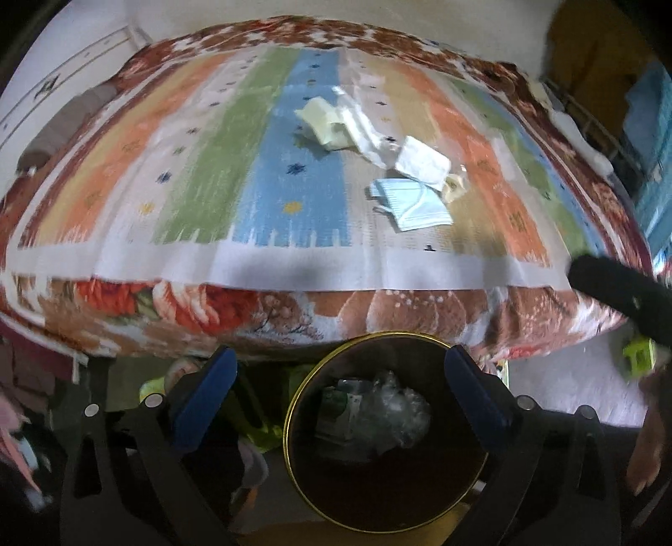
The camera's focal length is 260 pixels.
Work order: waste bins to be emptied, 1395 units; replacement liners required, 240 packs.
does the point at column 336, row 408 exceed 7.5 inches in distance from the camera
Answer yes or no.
yes
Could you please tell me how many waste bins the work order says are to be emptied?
The work order says 1395 units are to be emptied.
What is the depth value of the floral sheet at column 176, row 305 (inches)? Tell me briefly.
Looks like 8.7 inches.
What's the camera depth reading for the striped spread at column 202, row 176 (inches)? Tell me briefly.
Approximately 11.0 inches.
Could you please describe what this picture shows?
A gripper is held over a round container with crumpled plastic inside, in front of a bed with a striped and floral cover that has a few crumpled or folded pale items lying on it.
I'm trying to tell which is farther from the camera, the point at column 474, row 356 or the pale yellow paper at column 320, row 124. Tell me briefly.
My answer is the point at column 474, row 356.
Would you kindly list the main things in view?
In view are a bed with a patterned cover, some pale tissue-like items, a pleated light blue item, a round container holding clear plastic, and parts of a dark gripper.
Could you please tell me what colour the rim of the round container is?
Gold or yellow
